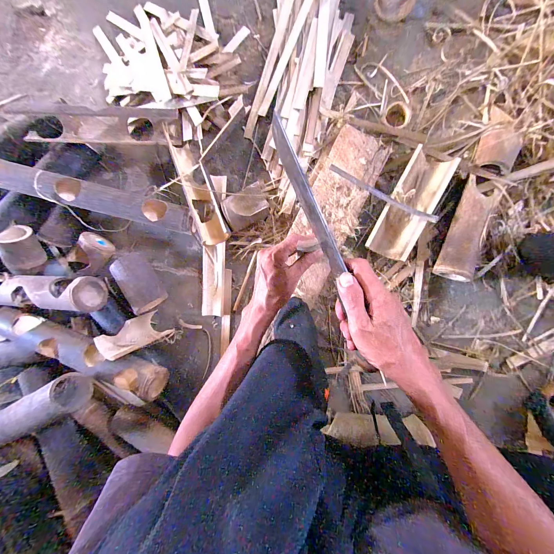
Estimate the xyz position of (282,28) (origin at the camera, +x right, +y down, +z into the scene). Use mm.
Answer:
(12, -579, 594)

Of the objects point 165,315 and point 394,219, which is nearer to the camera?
point 394,219

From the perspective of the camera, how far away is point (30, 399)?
0.53m

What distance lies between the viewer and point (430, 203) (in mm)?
528

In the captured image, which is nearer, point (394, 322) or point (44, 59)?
point (394, 322)

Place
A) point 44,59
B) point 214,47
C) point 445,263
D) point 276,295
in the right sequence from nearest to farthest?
point 276,295 < point 445,263 < point 214,47 < point 44,59

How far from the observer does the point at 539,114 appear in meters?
0.50

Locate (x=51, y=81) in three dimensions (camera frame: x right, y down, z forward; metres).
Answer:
(-0.666, -0.577, 0.753)

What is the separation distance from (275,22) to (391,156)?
0.42m

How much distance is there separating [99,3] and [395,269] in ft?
3.49

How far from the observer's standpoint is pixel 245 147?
0.64 m

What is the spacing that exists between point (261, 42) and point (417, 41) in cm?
35.9

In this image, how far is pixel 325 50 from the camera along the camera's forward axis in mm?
571

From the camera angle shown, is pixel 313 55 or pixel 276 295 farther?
pixel 313 55

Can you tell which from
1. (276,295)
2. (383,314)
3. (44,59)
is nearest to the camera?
(383,314)

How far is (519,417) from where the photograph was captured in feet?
1.74

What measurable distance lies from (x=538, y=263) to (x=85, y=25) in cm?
127.0

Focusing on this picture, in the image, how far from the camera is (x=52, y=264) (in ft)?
2.35

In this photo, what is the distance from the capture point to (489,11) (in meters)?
0.54

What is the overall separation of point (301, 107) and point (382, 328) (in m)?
0.54

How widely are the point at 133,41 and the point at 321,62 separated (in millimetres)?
479

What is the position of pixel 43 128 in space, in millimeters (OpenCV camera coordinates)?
(-563, -358, 614)

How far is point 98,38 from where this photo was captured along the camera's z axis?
66.4cm
